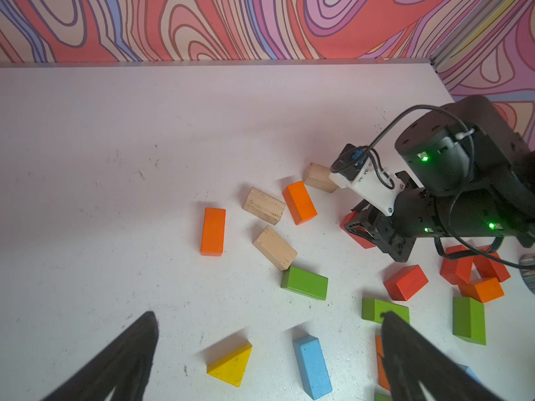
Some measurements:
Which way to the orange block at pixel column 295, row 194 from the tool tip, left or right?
Right.
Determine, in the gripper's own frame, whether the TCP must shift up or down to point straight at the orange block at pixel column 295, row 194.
Down.
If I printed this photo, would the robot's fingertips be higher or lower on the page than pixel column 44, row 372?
Higher.
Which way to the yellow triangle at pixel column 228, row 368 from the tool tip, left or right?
Left.
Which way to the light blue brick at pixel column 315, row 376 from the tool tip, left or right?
Right.
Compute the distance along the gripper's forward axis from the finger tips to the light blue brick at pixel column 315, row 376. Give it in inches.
Approximately 3.7 inches.
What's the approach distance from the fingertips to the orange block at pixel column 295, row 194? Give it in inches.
Approximately 10.6 inches.
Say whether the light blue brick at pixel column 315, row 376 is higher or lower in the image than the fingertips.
Lower.
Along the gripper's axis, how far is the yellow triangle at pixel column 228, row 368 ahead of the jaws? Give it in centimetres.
Approximately 8.8 centimetres.
